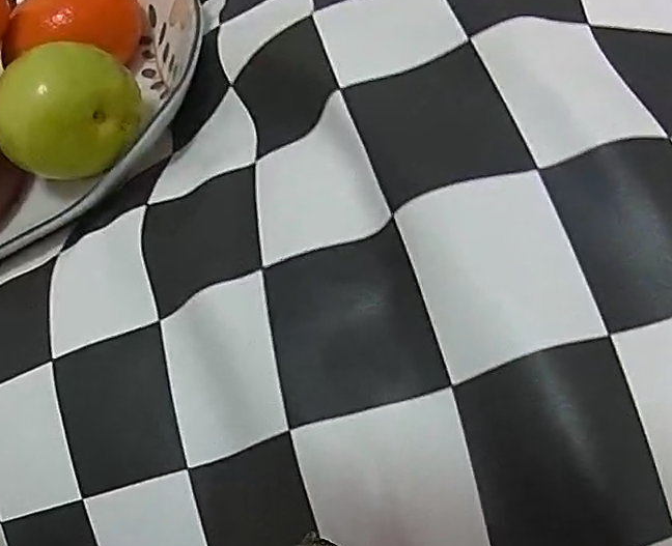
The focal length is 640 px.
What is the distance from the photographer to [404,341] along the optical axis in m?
0.143

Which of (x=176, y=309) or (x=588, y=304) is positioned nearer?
(x=588, y=304)

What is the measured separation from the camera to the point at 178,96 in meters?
0.210

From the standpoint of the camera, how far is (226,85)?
0.705 feet

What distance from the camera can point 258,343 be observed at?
0.522ft

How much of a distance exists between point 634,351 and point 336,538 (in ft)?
0.257

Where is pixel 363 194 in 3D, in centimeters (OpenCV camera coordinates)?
(0.7, -2.0, 16.0)

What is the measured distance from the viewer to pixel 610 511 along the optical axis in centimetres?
11.4

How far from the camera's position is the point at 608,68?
154mm

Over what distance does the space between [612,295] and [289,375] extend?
0.078 metres

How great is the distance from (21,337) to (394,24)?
15.2 cm

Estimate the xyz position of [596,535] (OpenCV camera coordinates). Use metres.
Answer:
(0.054, 0.050, 0.113)

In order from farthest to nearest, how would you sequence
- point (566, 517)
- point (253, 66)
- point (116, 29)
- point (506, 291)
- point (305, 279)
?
point (116, 29)
point (253, 66)
point (305, 279)
point (506, 291)
point (566, 517)

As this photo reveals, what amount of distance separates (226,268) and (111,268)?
44mm

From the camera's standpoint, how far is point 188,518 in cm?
15.4

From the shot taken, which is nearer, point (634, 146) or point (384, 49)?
point (634, 146)

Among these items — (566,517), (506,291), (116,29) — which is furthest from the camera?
(116,29)

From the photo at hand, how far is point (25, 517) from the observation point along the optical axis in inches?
6.79

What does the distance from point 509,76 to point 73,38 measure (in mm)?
171

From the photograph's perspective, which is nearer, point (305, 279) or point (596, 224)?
point (596, 224)

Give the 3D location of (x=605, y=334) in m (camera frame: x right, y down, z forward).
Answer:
(0.057, 0.011, 0.127)

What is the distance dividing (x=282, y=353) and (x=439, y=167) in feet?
0.195

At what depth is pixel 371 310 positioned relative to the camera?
0.148 metres
